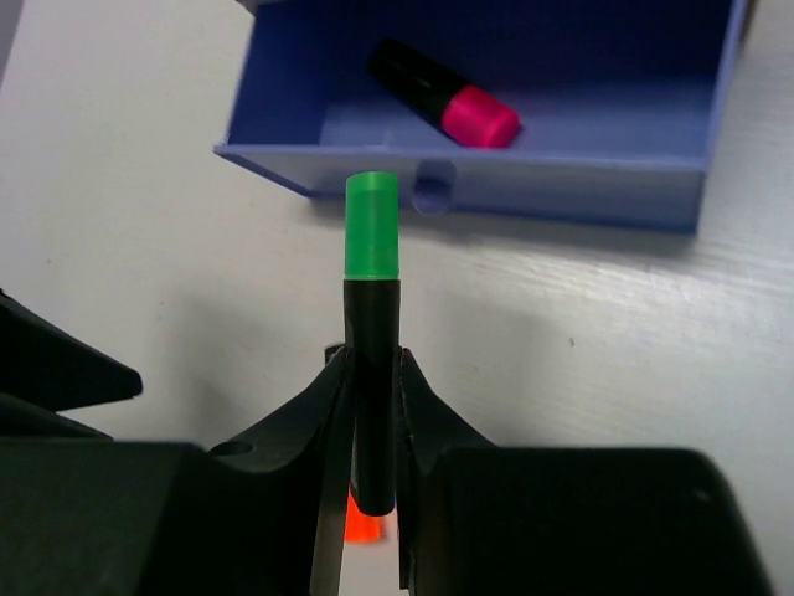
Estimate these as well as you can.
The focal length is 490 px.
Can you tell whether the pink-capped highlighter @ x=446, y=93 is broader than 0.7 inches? Yes
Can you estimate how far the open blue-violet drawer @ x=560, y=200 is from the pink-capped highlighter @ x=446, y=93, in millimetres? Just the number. 93
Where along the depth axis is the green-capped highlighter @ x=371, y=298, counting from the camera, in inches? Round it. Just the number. 5
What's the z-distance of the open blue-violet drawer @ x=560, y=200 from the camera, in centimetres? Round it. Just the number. 21
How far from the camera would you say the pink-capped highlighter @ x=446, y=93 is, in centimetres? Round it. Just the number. 25
